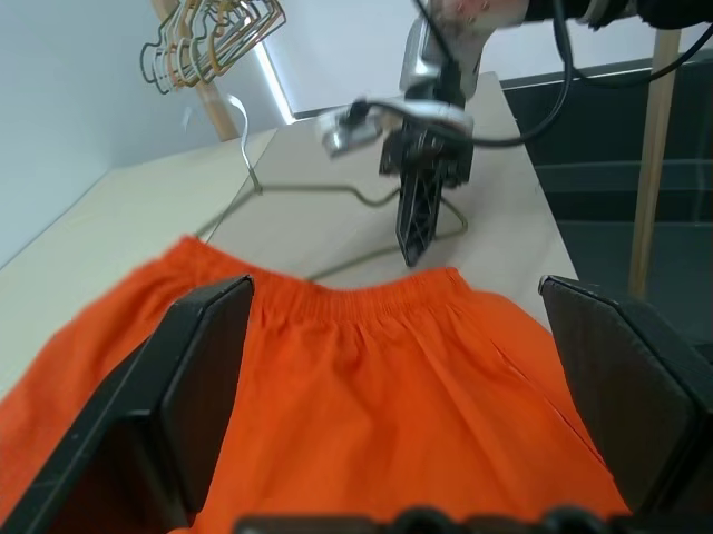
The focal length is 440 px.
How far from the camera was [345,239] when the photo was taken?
0.45 meters

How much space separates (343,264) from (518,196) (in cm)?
17.5

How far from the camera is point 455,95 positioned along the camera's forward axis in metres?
0.34

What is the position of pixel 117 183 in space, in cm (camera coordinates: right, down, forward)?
(-45.4, -15.9, 84.3)

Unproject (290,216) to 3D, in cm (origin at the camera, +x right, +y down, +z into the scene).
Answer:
(-7.6, -5.9, 52.4)

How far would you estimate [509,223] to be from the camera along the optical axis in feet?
1.27

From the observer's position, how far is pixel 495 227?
387 mm

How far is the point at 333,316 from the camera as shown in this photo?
1.116ft

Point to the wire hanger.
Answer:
[314,188]

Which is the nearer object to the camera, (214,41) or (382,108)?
(382,108)

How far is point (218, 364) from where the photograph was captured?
0.08 m

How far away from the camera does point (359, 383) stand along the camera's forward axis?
28.8cm

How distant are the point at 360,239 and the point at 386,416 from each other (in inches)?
8.31

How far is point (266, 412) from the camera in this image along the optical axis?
11.34 inches

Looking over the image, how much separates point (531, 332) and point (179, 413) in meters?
0.24

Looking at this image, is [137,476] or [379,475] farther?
[379,475]

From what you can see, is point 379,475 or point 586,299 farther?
point 379,475

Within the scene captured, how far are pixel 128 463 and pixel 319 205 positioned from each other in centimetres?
47.1
